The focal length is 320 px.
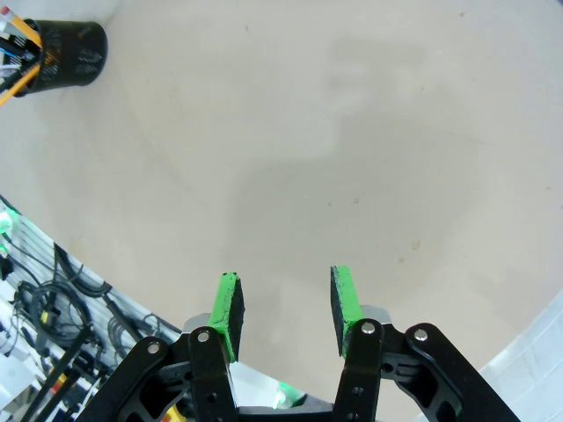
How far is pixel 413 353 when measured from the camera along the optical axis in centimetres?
8.7

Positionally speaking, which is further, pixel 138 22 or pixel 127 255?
pixel 127 255

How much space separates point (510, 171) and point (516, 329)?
0.725ft

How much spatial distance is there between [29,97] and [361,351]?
499mm

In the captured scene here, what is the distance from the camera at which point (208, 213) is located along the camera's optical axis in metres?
0.338

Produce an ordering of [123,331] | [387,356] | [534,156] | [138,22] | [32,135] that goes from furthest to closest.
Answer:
[123,331] → [32,135] → [138,22] → [534,156] → [387,356]

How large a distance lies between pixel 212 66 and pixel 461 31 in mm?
235

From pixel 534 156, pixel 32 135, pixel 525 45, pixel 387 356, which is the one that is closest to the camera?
pixel 387 356

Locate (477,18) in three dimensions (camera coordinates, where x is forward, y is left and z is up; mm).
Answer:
(208, -176, 181)

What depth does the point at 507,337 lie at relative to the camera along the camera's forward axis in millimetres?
330

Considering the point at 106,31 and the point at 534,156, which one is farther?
the point at 106,31

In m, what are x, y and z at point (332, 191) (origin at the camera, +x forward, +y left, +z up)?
(0.302, -0.048, 0.026)

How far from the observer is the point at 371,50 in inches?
9.62

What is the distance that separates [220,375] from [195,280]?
31.1 centimetres

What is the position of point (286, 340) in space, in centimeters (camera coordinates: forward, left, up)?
(39.1, -0.4, -15.8)

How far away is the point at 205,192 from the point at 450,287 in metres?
0.290

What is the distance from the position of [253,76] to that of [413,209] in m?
0.198

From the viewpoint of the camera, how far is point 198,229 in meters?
0.349

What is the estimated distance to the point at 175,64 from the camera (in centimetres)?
28.0

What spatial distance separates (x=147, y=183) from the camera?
33.9cm

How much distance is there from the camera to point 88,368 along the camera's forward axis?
73.6cm

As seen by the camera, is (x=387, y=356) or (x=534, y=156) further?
(x=534, y=156)

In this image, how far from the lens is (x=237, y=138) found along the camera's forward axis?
0.300 m
